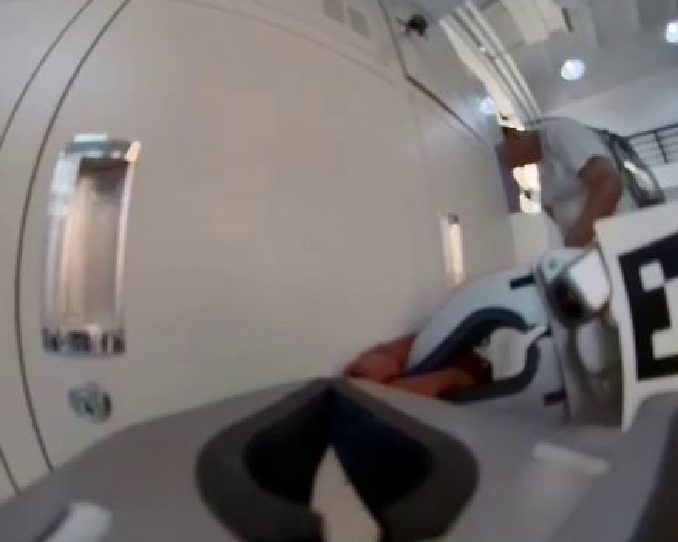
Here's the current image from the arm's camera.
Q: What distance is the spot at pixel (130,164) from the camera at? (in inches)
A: 3.3
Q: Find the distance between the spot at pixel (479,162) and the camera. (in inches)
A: 13.0
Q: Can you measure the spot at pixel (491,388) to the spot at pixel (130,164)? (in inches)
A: 9.3
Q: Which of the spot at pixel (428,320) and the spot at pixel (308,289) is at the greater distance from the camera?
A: spot at pixel (428,320)
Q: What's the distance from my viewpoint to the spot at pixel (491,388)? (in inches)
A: 4.8
